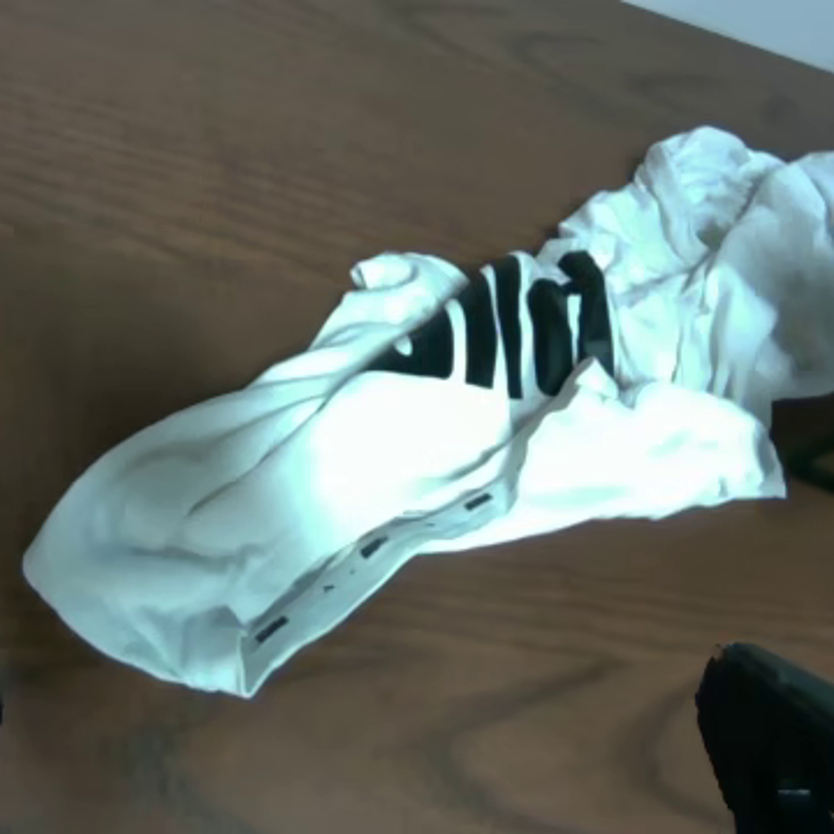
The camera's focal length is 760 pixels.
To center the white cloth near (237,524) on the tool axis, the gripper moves 4.3 centimeters left and 8.9 centimeters down.
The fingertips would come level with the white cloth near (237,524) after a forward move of 16.7 centimeters.
